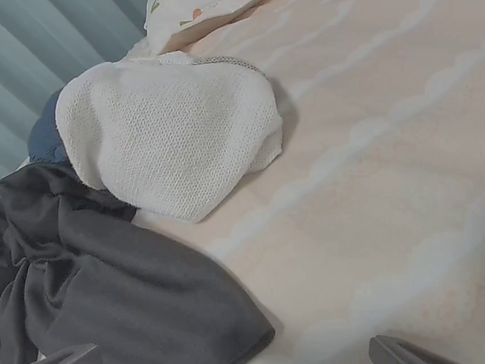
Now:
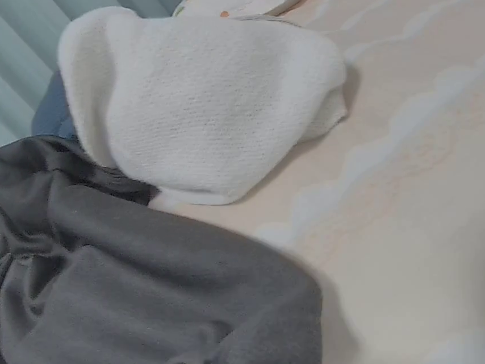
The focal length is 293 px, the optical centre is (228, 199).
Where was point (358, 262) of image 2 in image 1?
[266, 281]
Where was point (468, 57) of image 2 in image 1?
[384, 108]
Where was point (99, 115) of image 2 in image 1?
[92, 161]
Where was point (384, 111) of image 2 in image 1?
[306, 158]
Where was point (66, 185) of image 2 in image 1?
[70, 210]
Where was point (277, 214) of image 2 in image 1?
[225, 232]
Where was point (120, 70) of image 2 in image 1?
[104, 129]
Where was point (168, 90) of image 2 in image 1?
[143, 145]
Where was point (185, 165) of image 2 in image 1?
[160, 199]
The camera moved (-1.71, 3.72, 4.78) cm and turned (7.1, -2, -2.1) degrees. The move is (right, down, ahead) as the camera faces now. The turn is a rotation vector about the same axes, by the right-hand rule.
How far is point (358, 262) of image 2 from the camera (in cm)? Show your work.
In image 1: (266, 281)
Lens distortion: too large to triangulate
Depth by eye ≈ 8.1 cm
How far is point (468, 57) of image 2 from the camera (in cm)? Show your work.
In image 1: (384, 108)
Lens distortion: too large to triangulate
Depth by eye ≈ 10.5 cm
